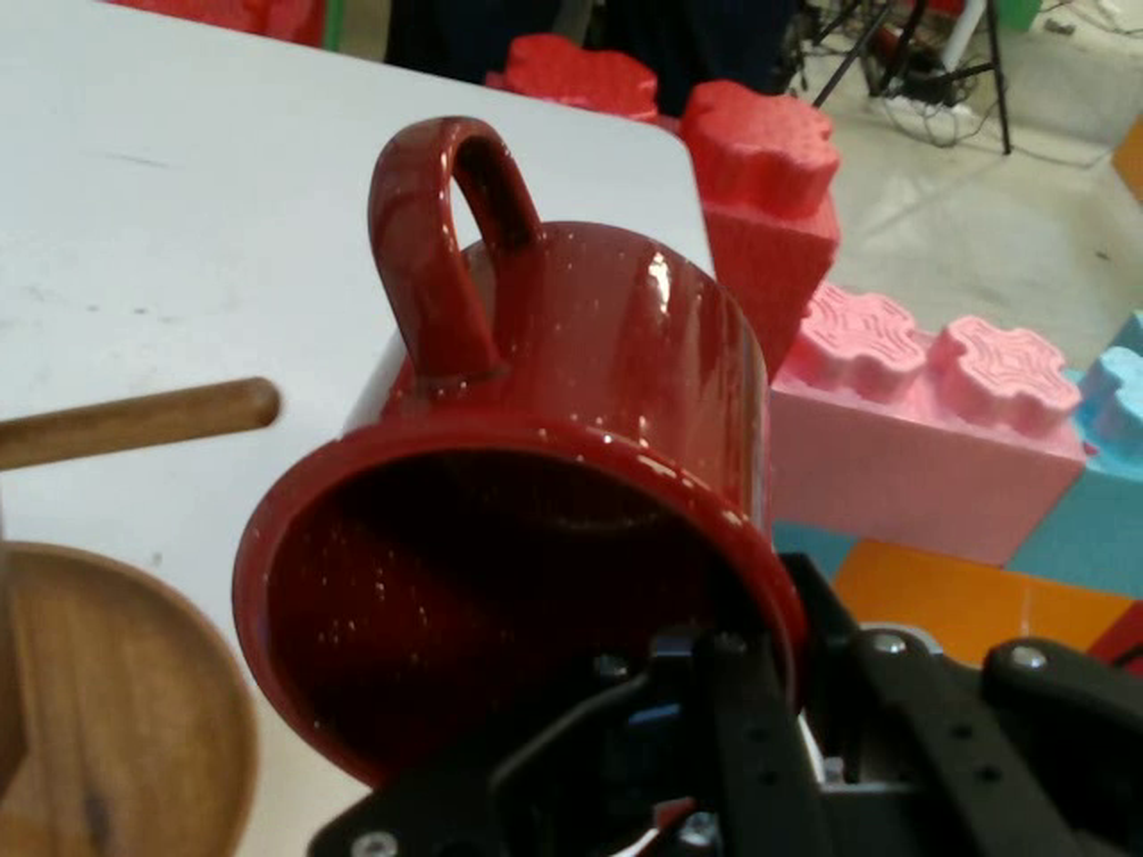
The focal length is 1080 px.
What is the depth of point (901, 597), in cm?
115.5
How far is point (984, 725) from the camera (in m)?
0.114
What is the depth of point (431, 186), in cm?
14.4
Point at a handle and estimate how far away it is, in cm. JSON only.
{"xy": [438, 307], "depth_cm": 14.4}
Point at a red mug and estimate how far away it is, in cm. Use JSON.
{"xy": [538, 495], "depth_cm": 23.1}
